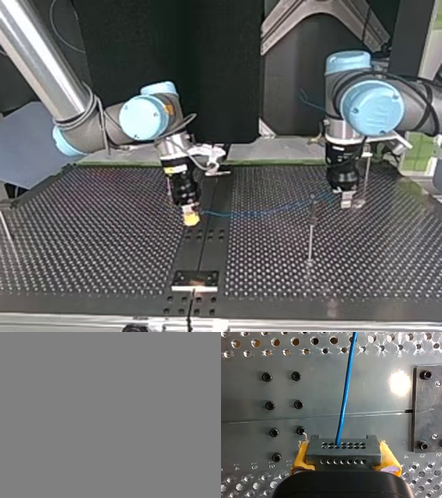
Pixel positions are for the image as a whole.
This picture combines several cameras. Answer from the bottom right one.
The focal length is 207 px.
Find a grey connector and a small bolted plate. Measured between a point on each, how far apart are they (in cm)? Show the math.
Grey connector: at (345, 453), depth ≈ 11.2 cm
Small bolted plate: at (436, 409), depth ≈ 23.5 cm
Gap in the image plane ≈ 11.1 cm
Depth gap = 23.5 − 11.2 = 12.3 cm
Straight-line distance = √(gap in the image plane² + depth gap²) = √(11.1² + 12.3²) = 16.6 cm
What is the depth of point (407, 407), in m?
0.238
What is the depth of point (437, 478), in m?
0.260
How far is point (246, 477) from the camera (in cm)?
24.5
